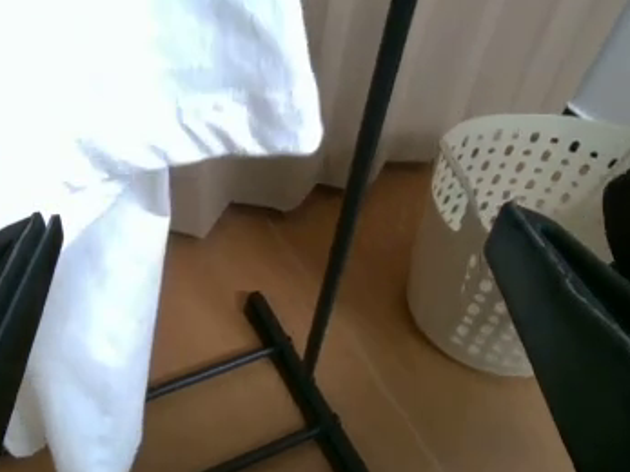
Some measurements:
point (520, 98) range from camera: 1.5 m
sensor-to-point (570, 177) distance: 1.2 m
true distance point (480, 66) to point (414, 200): 0.3 m
depth at point (469, 138): 1.1 m
